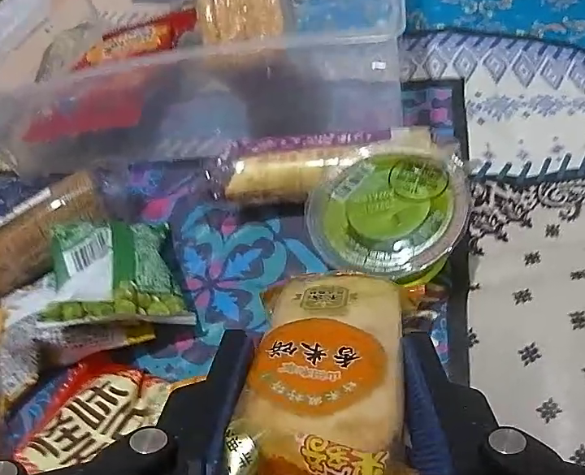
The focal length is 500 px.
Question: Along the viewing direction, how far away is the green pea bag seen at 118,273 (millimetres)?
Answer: roughly 182 mm

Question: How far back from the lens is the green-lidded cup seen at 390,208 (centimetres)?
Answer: roughly 17.2 cm

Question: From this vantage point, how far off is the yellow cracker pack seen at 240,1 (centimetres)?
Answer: roughly 21.1 cm

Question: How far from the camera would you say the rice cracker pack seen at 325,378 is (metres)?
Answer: roughly 0.099 m

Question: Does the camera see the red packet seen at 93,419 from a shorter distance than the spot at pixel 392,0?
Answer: yes

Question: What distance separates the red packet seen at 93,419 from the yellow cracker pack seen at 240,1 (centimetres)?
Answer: roughly 18.3 cm

